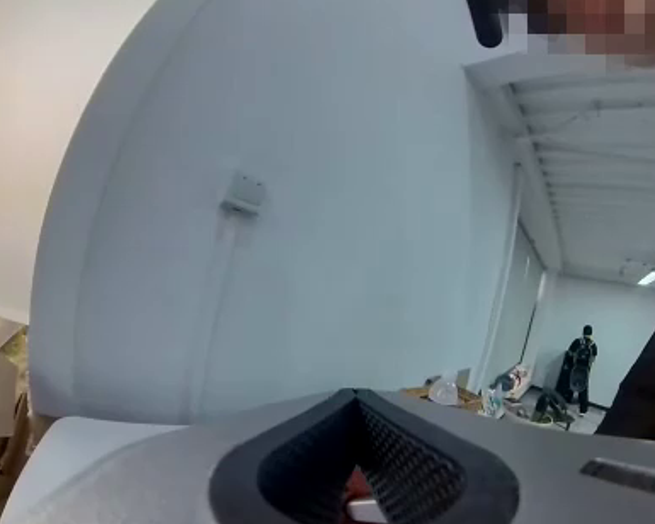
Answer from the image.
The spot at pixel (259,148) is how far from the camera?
0.555 m.
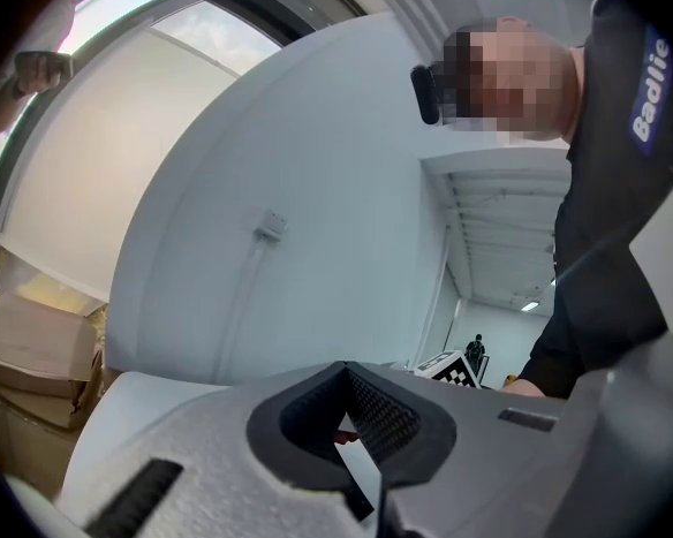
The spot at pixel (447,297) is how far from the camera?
3.218 m.
